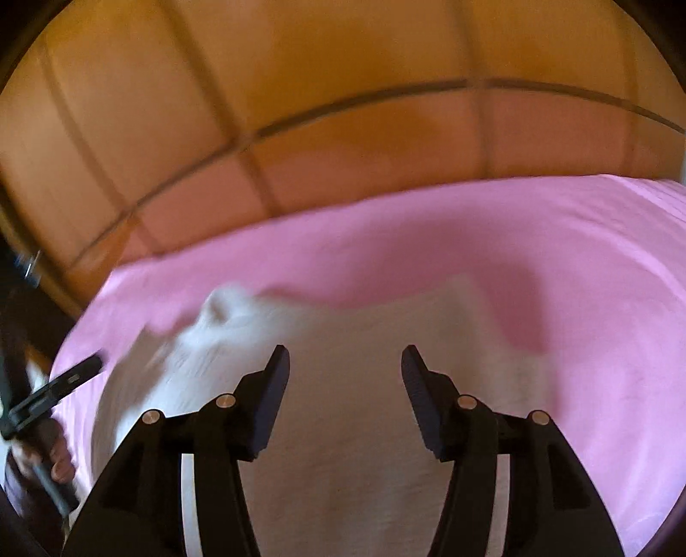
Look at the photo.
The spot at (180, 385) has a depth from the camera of 27 centimeters.
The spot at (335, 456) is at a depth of 18 centimeters.
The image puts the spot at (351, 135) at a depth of 36 centimeters.
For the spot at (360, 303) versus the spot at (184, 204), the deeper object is the spot at (184, 204).
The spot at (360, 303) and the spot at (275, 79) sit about 34 centimeters from each other.
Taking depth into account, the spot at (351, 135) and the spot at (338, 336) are 30 centimeters apart.
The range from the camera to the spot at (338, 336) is 25 centimeters.
